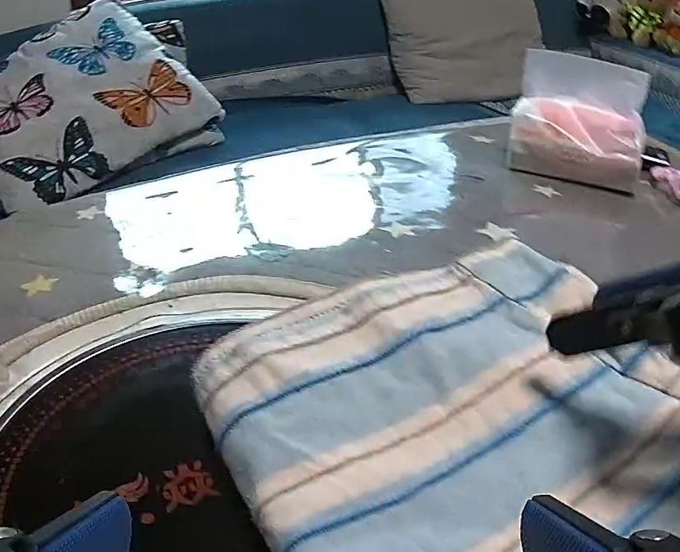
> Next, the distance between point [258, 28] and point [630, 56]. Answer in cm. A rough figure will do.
135
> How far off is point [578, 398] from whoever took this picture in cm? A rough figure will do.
25
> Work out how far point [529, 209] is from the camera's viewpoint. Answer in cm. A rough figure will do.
47
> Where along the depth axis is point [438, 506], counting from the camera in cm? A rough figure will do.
22
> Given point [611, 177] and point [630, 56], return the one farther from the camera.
point [630, 56]
